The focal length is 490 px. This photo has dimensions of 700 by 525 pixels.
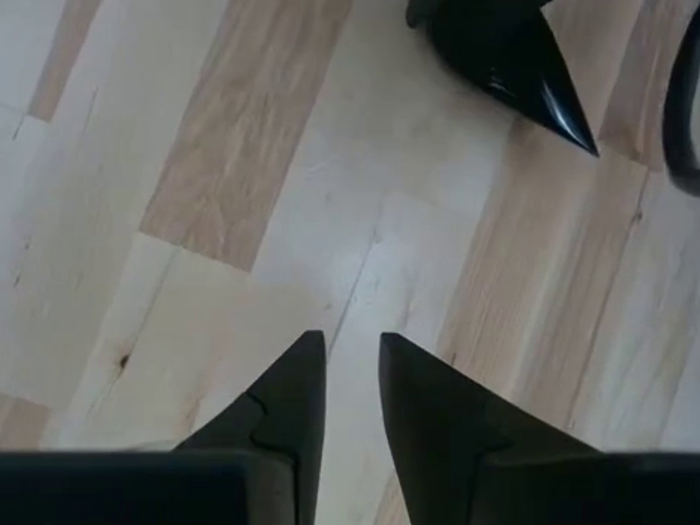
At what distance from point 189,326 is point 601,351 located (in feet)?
0.628

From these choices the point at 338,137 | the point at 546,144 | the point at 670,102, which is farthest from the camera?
the point at 670,102

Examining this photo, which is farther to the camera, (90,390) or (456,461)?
(90,390)

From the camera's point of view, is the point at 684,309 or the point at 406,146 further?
the point at 684,309

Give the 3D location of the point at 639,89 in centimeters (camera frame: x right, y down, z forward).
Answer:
(13.9, -8.4, 24.9)

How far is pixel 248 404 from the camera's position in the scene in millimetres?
70

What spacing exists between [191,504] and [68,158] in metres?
0.179

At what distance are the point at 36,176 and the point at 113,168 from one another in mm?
28

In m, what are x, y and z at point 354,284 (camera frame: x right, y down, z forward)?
(0.001, 0.009, 0.207)

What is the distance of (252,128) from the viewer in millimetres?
195

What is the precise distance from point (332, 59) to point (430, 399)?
169 mm

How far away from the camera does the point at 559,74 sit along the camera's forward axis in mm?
208

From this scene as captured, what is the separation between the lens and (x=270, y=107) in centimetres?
19.7

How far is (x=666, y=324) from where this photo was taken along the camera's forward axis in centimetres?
25.2

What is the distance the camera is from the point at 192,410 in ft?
0.614

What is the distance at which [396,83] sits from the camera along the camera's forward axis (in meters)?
0.213

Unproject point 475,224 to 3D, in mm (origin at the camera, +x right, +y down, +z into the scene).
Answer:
(55, -17, 223)

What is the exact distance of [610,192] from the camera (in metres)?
0.244

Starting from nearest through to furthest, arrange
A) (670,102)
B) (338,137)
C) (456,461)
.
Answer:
(456,461) → (338,137) → (670,102)

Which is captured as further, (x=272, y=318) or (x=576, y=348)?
(x=576, y=348)

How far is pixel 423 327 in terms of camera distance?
8.49 inches

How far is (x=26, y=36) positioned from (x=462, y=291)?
0.202 metres

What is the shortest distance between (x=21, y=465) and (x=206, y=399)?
16.5 centimetres
